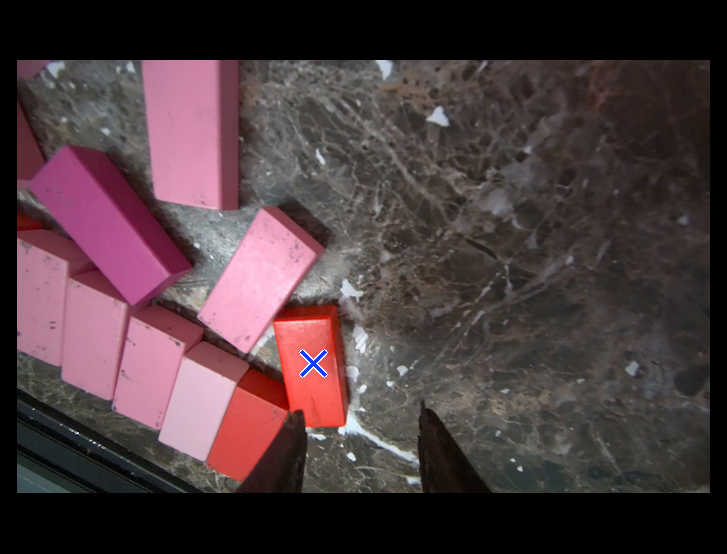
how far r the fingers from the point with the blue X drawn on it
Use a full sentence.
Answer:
The straight-line distance between the gripper tips and the point with the blue X drawn on it is 3.7 cm.
